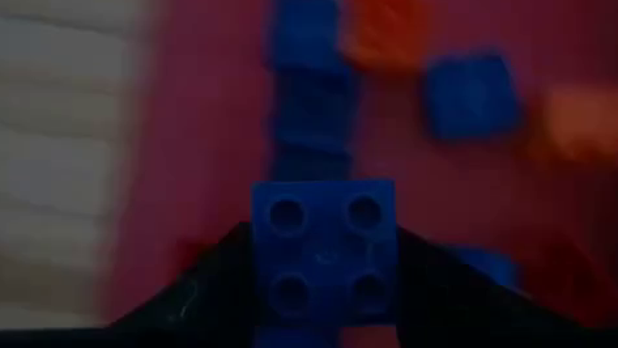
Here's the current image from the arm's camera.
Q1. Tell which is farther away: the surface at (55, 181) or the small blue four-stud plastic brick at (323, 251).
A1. the surface at (55, 181)

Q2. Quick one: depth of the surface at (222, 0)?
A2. 21.0 cm

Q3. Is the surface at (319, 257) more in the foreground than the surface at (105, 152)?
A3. yep

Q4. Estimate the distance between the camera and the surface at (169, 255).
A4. 19.7 cm

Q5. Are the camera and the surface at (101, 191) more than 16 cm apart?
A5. yep

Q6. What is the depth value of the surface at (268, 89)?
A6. 20.4 cm

